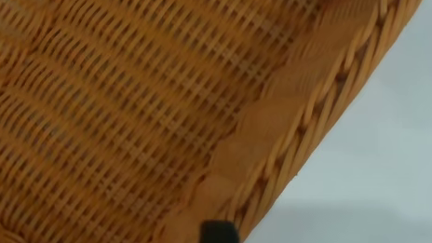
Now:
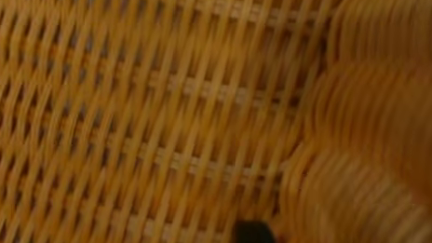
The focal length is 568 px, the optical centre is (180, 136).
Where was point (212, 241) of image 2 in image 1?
[164, 170]
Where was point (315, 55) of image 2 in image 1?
[254, 89]
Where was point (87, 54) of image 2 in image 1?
[135, 46]
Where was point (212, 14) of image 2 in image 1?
[210, 50]
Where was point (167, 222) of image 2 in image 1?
[143, 151]
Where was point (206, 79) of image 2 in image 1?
[194, 82]
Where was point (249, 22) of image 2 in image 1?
[227, 61]
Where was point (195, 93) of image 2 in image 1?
[186, 86]
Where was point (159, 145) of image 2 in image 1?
[155, 108]
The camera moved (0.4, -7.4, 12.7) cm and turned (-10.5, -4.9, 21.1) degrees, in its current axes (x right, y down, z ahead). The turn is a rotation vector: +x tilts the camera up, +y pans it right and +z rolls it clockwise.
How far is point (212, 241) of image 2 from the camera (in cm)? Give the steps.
Same point in image 1: (164, 170)
Lens distortion: small
With the camera's turn undone = (164, 170) rotated by (10.5, 4.9, -21.1) degrees = (206, 62)
Shift in y = 62 - 241 = -179 px
Pixels from centre = 62 - 136 = -74 px
Depth = (focal length * move down - pixels from centre * move ahead) / shift = (568 * (-7.4) - (-74) * 12.7) / (-179) = (-4203.2 - (-939.8)) / (-179) = -3263.4 / (-179) = 18.2 cm
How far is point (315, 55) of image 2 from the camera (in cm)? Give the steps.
Same point in image 1: (254, 89)
Lens distortion: small
With the camera's turn undone = (254, 89) rotated by (10.5, 4.9, -21.1) degrees = (264, -52)
Shift in y = -52 - 55 = -107 px
Pixels from centre = -52 - 136 = -188 px
Depth = (focal length * move down - pixels from centre * move ahead) / shift = (568 * (-7.4) - (-188) * 12.7) / (-107) = (-4203.2 - (-2387.6)) / (-107) = -1815.6 / (-107) = 17.0 cm
